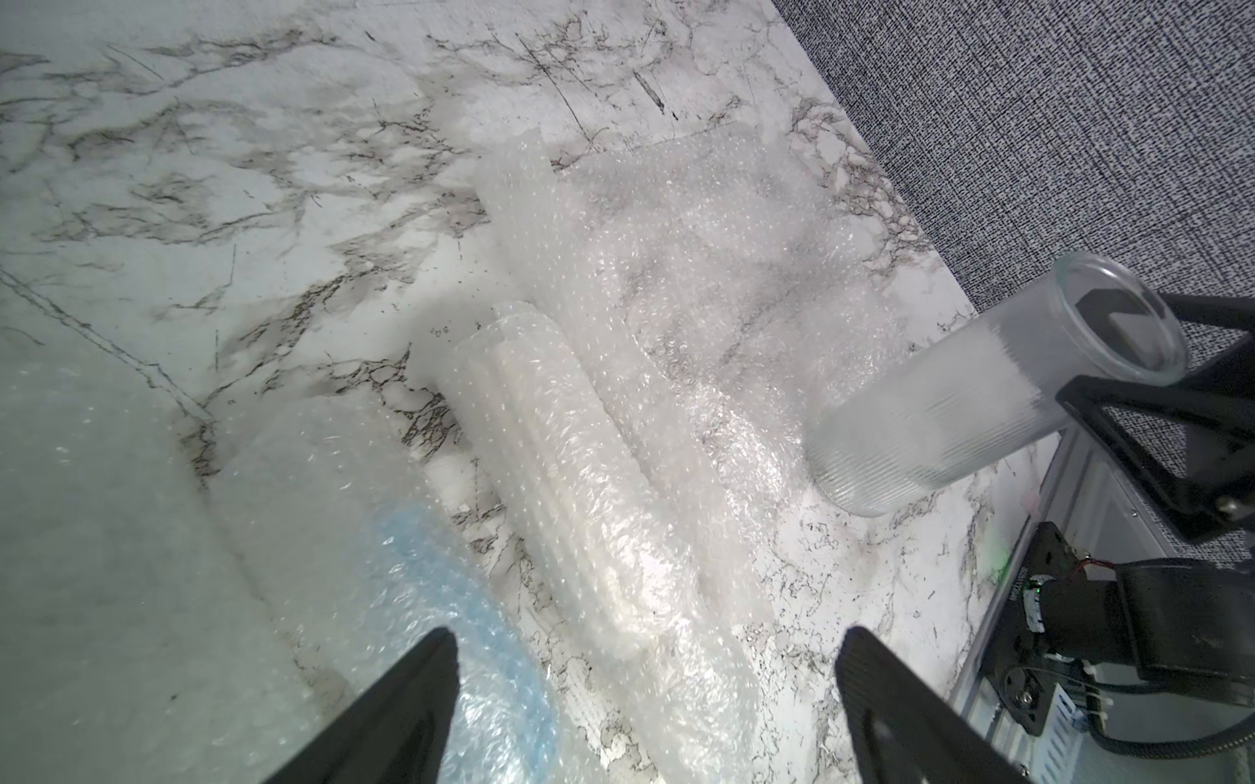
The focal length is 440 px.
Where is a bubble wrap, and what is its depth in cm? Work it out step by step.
Position in the image: (608, 548)
Edge pixels: (549, 586), (674, 518)
Size in the image = sqrt((674 - 549)^2 + (586 - 518)^2) = 142 px
Real size: about 7.0 cm
Distance from the camera = focal length * real size / size in the image = 440 * 7.0 / 142 = 21.7 cm
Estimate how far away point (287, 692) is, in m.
0.159
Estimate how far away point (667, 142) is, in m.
0.401
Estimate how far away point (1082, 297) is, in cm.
22.0
